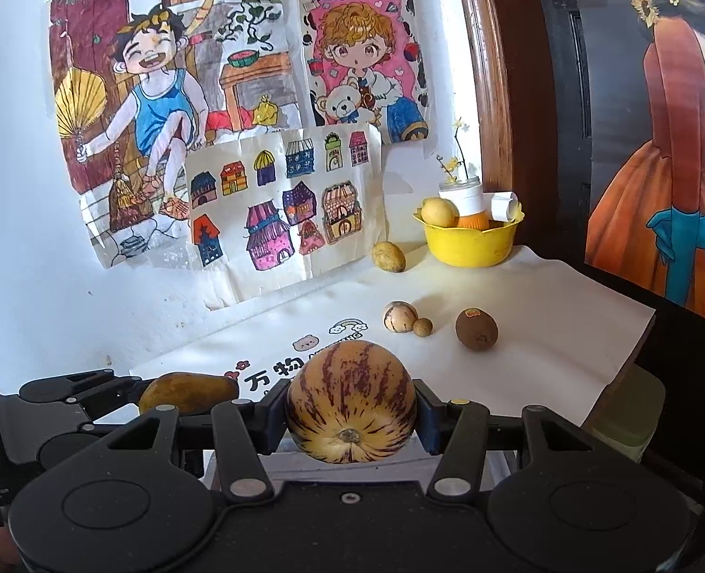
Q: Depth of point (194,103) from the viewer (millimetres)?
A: 430 mm
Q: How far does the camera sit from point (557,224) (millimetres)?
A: 799 mm
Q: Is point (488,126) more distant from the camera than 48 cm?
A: yes
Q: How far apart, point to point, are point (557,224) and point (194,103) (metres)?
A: 0.861 m
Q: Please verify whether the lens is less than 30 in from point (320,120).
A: yes
